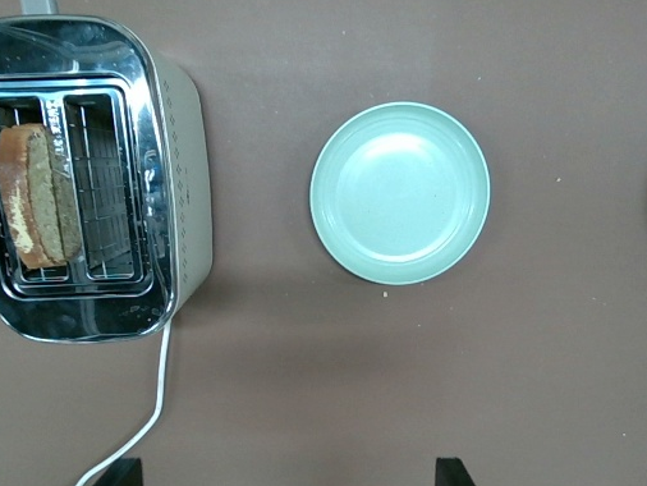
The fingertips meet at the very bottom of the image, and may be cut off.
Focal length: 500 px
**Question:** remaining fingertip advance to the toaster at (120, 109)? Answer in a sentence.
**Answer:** Projected onto the approach axis, the distance from the fingertips to the toaster comes to 0.214 metres.

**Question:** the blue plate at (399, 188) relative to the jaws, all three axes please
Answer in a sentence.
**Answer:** The three-part move needed to put the fingertips on the blue plate at (399, 188) is 0.097 metres right, 0.131 metres up and 0.409 metres forward.

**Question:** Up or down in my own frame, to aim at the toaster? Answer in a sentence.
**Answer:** In this camera frame, the fingers aim at the toaster once they move up.

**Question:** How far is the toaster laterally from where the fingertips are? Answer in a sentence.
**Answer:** The lateral offset of the toaster from the gripper fingertips is 0.139 metres left.

